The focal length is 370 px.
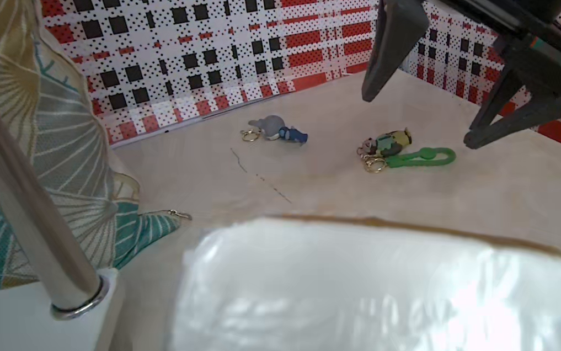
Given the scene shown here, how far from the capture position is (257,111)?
0.61 meters

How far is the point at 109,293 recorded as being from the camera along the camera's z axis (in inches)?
11.12

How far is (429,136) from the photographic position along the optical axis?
1.599 feet

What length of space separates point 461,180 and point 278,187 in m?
0.22

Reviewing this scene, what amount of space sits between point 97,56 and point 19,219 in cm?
40.5

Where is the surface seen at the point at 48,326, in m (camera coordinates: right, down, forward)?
(-0.130, 0.081, 0.274)

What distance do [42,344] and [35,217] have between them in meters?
0.07

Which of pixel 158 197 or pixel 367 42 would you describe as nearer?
pixel 158 197

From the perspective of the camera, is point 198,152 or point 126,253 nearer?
point 126,253

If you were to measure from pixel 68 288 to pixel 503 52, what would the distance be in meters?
0.29

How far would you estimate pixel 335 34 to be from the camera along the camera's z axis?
696mm

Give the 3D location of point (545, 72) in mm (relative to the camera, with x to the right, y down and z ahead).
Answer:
(157, -57, 187)

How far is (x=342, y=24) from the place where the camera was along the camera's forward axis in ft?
2.26

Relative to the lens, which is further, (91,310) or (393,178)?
(393,178)

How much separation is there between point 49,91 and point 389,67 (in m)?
0.23

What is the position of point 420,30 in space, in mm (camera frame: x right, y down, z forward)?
(77, -76, 189)

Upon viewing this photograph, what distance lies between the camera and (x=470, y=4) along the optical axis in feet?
0.58

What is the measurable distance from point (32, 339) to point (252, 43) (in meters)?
0.49

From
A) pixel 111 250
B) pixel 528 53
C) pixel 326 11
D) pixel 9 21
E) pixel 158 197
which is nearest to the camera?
pixel 528 53

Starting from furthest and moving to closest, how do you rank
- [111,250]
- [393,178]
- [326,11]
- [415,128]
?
[326,11] > [415,128] > [393,178] > [111,250]

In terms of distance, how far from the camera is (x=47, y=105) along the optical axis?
28.9 cm

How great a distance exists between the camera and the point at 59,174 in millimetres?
309

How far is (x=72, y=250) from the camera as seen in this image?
0.26m
